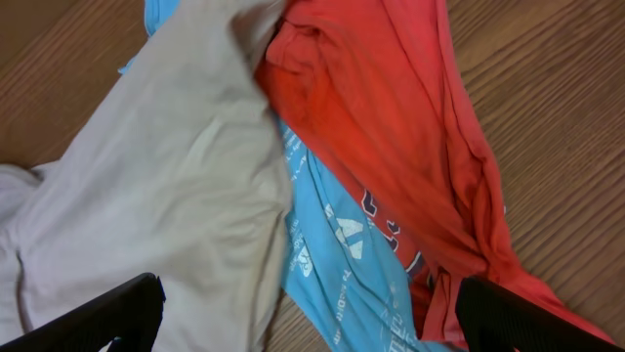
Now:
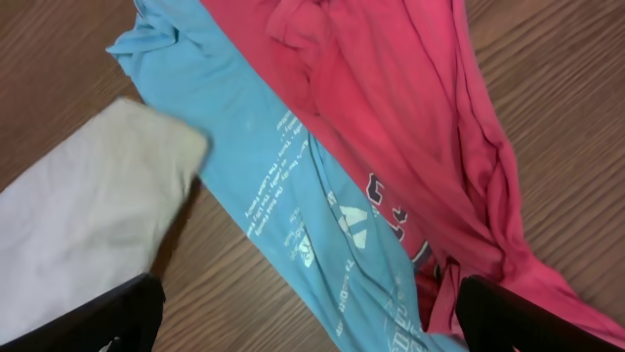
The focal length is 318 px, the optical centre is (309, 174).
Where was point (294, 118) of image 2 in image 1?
[293, 135]
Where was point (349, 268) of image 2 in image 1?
[346, 278]
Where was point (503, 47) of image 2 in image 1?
[487, 69]
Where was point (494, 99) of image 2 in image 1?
[480, 117]
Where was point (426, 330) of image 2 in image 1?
[420, 338]
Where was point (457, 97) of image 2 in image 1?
[445, 115]
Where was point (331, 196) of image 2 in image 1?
[328, 208]
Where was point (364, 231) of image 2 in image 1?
[360, 242]
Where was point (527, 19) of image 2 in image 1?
[509, 43]
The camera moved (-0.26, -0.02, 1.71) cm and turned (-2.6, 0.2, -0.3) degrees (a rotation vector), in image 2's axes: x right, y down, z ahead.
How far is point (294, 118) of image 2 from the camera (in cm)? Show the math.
Match in image 1: (293, 135)
Lens distortion: small
With the camera's turn undone = (293, 135) rotated by (2.6, -0.2, 0.3) degrees = (292, 120)
Parallax in x = 292 - 294 = -2 px, too small to triangulate
Depth ≈ 30.6 cm
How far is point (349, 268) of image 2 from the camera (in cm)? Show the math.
Match in image 1: (346, 278)
Lens distortion: small
With the camera's turn undone = (346, 278) rotated by (2.6, -0.2, 0.3) degrees = (344, 262)
Parallax in y = 262 - 268 = -6 px, too small to triangulate
Depth ≈ 29.4 cm
